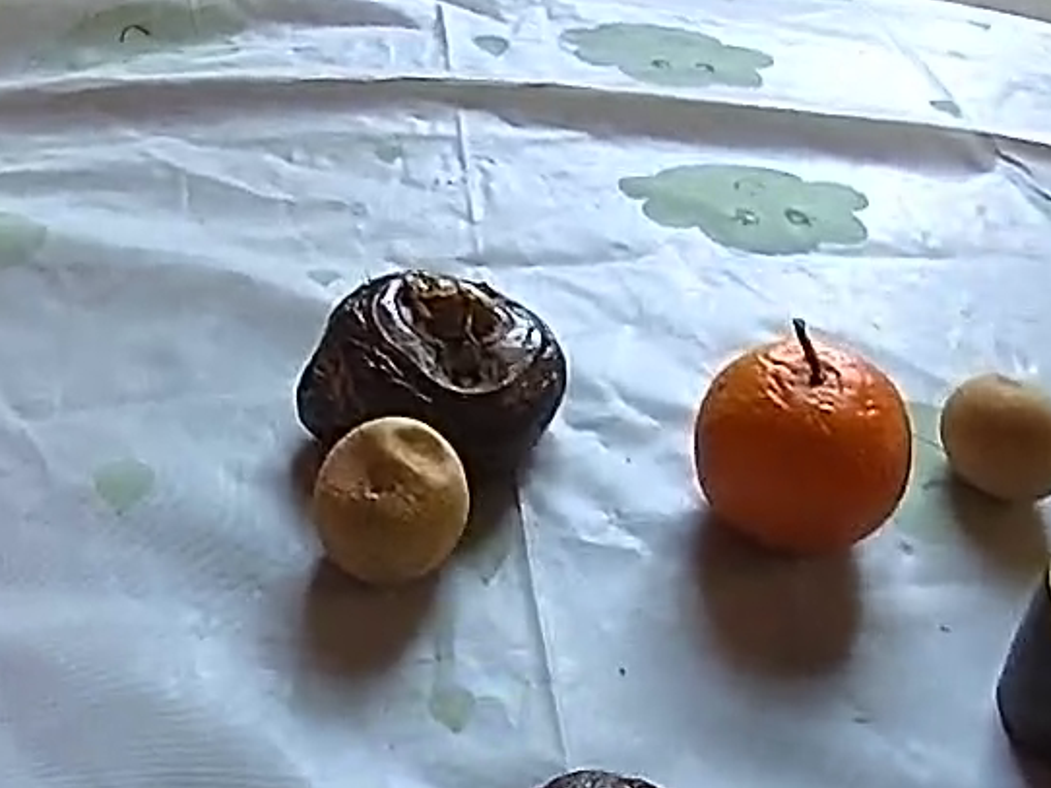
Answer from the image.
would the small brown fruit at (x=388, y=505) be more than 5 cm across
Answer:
no
